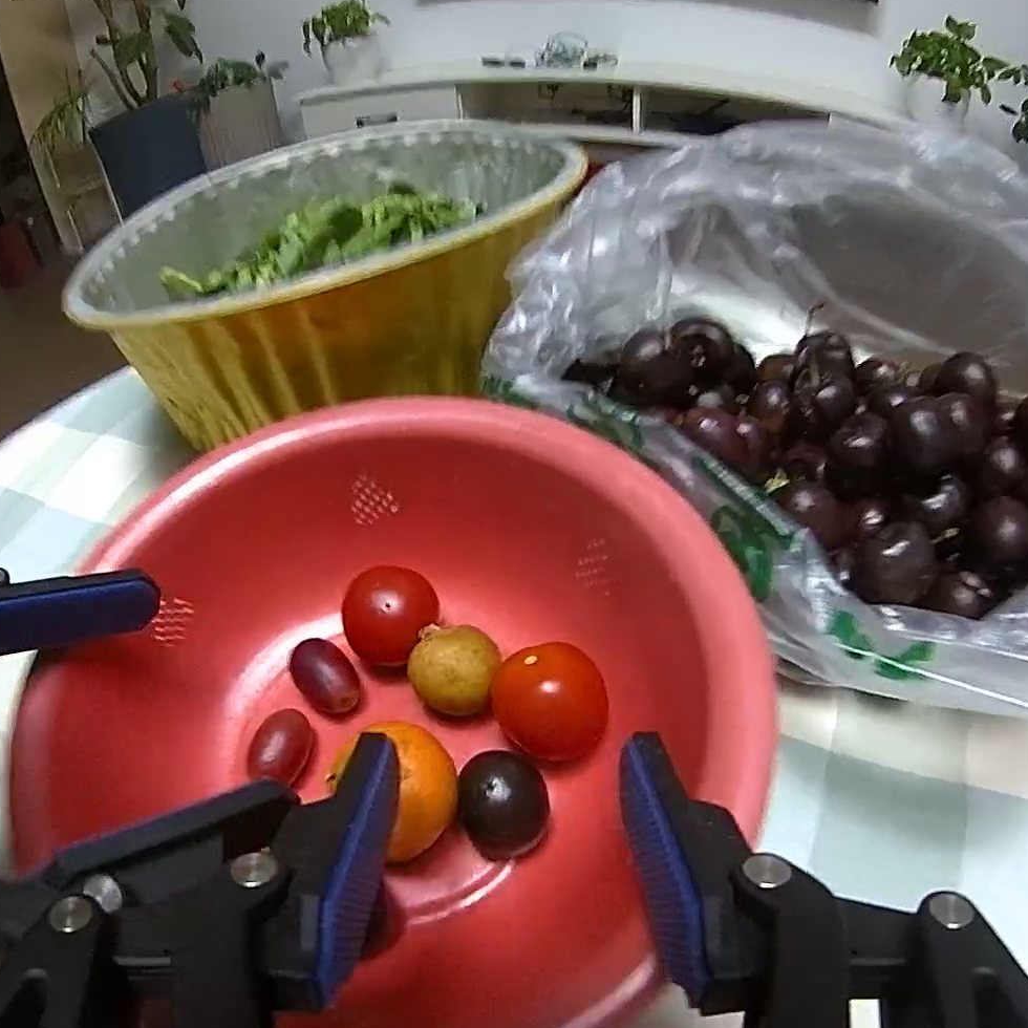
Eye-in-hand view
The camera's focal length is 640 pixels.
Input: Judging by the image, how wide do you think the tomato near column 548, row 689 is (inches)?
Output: My estimate is 1.2 inches.
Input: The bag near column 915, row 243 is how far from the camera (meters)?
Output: The bag near column 915, row 243 sits about 0.173 meters away.
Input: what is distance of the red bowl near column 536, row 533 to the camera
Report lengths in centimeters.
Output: 19.2 centimeters.
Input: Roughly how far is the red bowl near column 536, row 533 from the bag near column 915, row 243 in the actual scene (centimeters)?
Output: 17.6 centimeters
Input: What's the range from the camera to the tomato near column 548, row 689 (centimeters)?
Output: Depth: 16.4 centimeters.
